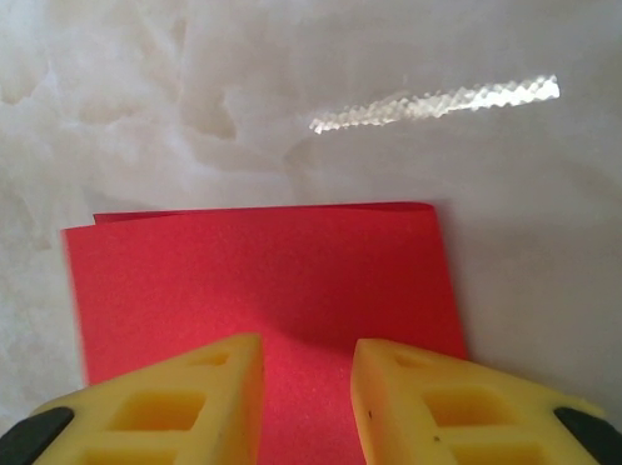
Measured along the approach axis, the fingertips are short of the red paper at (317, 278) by 6 millimetres.
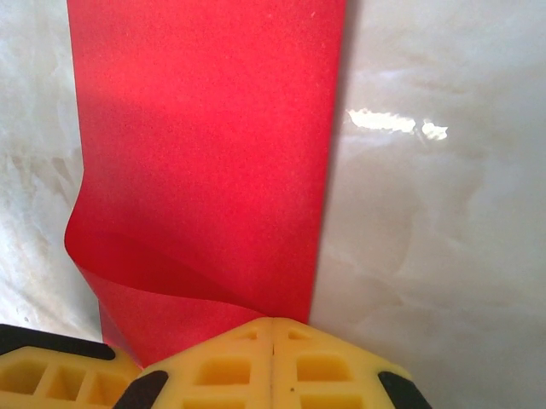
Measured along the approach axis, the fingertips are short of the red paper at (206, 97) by 20 millimetres.
